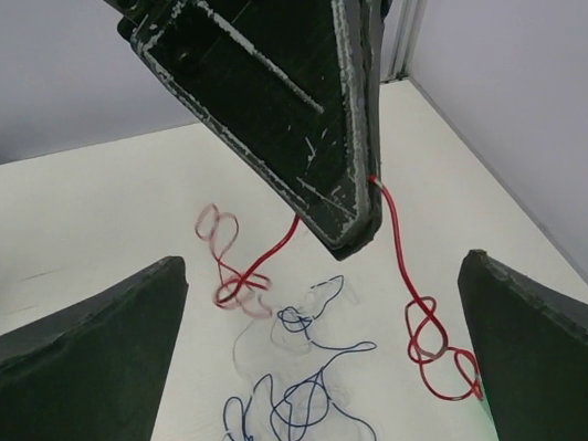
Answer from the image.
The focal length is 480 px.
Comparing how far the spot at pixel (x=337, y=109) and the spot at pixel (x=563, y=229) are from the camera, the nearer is the spot at pixel (x=337, y=109).
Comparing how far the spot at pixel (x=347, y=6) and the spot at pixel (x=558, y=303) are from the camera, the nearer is the spot at pixel (x=558, y=303).
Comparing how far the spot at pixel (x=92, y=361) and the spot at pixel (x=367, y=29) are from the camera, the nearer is the spot at pixel (x=92, y=361).
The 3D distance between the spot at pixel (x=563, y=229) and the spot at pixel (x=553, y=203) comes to 3.9 centimetres.
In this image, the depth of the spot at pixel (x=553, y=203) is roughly 65.8 centimetres.
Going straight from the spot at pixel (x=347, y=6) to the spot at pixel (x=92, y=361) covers 11.7 centimetres.
